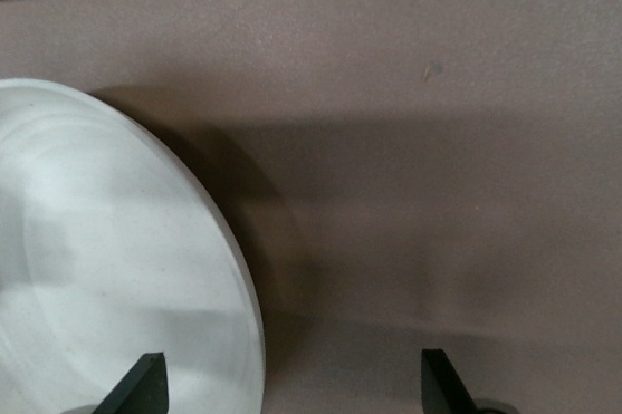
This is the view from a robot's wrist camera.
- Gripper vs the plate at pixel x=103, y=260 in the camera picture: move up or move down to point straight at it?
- Up
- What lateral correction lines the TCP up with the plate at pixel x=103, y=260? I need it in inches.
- 3.7 in to the left
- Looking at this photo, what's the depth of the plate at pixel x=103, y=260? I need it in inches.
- About 8.1 in
